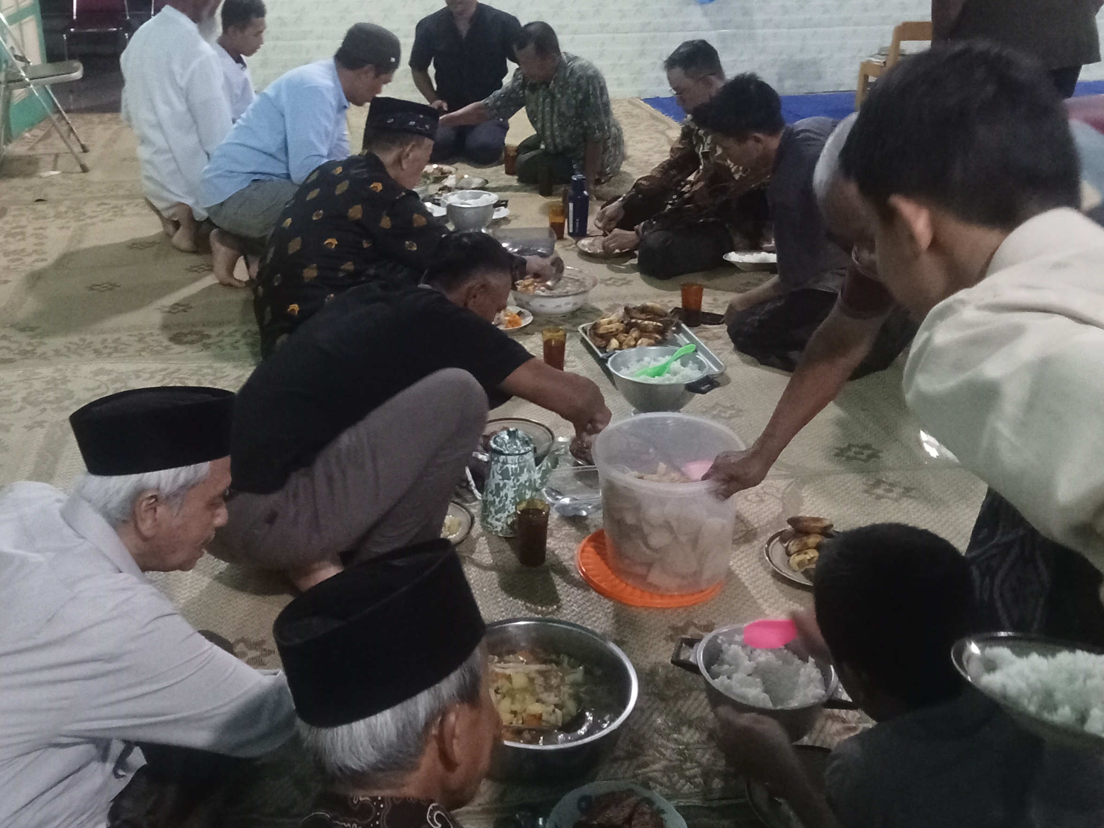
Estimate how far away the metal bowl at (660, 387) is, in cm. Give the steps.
Edge pixels: (610, 370), (708, 365)
Real span ≈ 25.9 cm
Span in the image = √((708 − 610)² + (370 − 365)²) = 98 px
Focal length ≈ 1190 px
Depth = focal length × real span / span in the image = 1190 × 25.9 / 98 = 314.5 cm
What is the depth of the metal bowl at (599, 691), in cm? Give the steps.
Edge pixels: (551, 618), (551, 784)
Real span ≈ 27.2 cm
Span in the image = 784 − 618 = 166 px
Depth = focal length × real span / span in the image = 1190 × 27.2 / 166 = 195.0 cm
